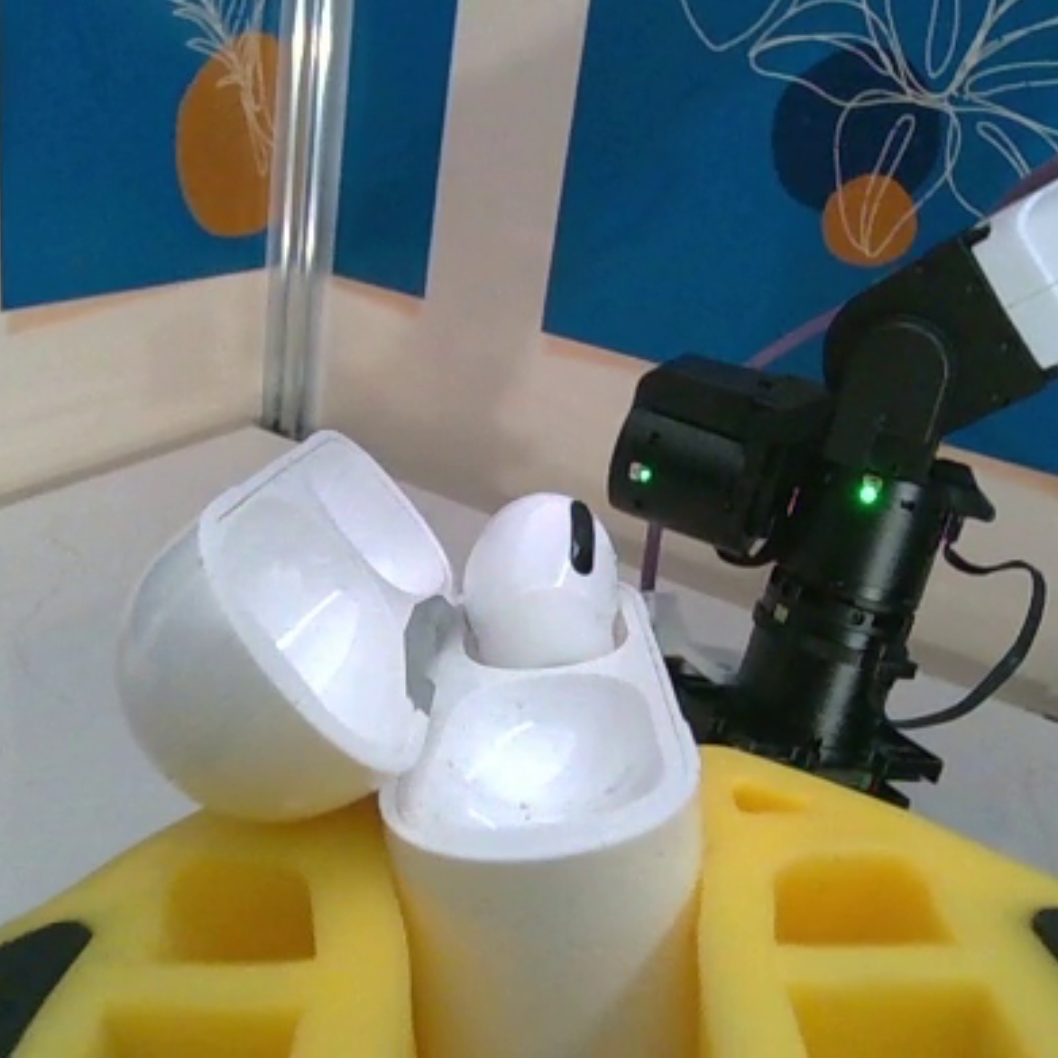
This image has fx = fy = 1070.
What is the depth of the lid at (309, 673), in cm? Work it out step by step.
Real size ≈ 2.1 cm
Endpoints: (204, 513), (380, 782)
Apparent size = √((380 − 204)² + (782 − 513)²) = 321 px
Depth = focal length × real size ÷ apparent size = 1070 × 2.1 ÷ 321 = 7.0 cm
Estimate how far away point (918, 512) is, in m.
0.384
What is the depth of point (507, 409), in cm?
87.4
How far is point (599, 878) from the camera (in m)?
0.061
